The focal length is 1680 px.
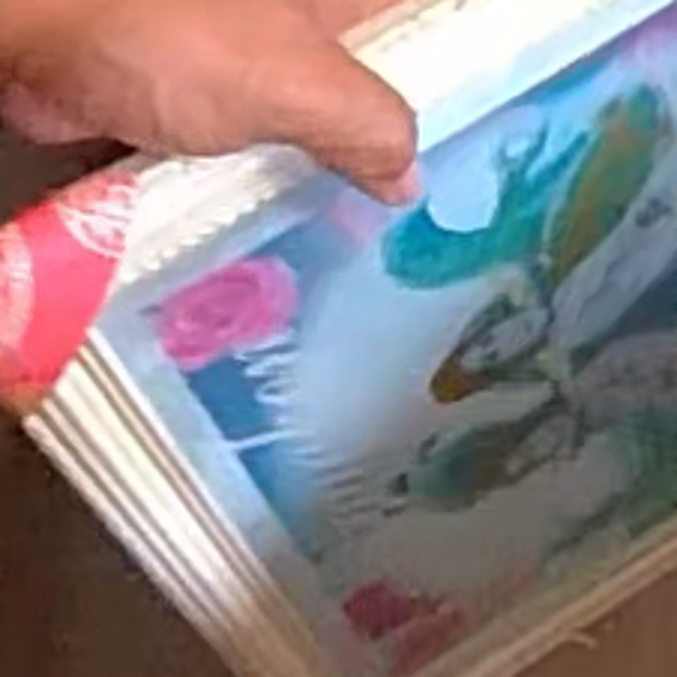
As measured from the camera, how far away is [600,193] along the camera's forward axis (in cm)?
54.5

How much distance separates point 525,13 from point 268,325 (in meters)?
0.12

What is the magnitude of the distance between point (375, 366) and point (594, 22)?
146mm

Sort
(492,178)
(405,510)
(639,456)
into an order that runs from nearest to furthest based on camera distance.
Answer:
(492,178)
(405,510)
(639,456)

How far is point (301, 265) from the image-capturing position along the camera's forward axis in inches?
19.23

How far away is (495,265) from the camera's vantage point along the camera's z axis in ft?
1.79

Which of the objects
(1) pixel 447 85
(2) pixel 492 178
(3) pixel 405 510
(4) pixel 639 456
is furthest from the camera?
(4) pixel 639 456

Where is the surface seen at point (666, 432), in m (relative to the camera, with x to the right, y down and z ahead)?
(0.140, 0.040, 0.719)

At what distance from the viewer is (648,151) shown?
54.1 cm

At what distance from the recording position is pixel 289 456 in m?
0.57

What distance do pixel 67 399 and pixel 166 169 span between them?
3.23 inches

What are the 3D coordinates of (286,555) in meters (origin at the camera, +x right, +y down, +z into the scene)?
(-0.019, 0.078, 0.618)

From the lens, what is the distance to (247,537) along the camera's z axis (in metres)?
0.59

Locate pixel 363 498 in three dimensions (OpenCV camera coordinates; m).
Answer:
(0.010, 0.059, 0.628)

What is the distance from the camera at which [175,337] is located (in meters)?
0.49

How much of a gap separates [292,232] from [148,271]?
47 mm

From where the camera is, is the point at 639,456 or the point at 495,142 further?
the point at 639,456

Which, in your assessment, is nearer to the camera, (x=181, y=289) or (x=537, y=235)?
(x=181, y=289)

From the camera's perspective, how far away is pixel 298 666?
0.67m

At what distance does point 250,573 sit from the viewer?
23.70 inches

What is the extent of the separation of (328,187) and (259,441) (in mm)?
127

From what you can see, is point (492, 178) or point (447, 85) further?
point (492, 178)

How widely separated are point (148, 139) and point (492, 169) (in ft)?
0.44
